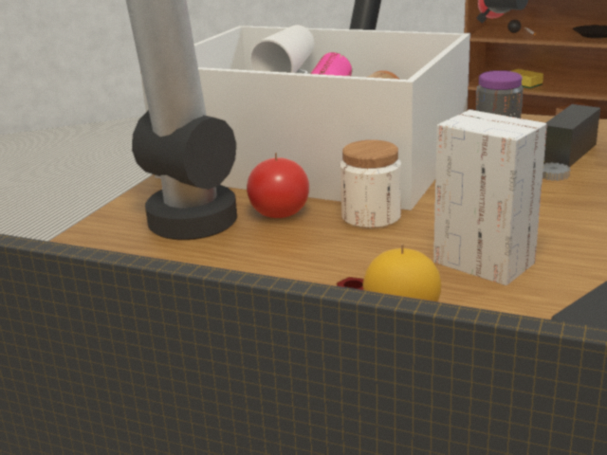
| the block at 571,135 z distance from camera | 111.6 cm |
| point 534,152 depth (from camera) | 80.3 cm |
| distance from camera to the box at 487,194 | 81.0 cm |
